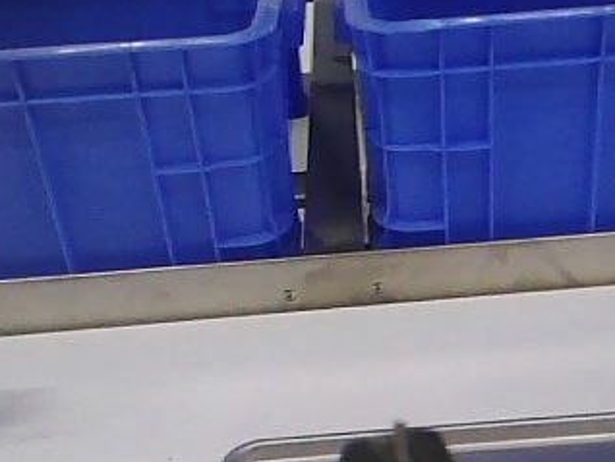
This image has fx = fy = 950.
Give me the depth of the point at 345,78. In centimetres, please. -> about 88.3cm
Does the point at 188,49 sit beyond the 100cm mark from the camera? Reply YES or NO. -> NO
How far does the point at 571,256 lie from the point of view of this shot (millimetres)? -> about 597mm
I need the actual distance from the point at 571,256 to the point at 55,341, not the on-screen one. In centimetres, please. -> about 33.0cm
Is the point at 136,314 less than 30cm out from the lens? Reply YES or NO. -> NO
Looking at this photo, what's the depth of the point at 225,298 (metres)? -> about 0.616m
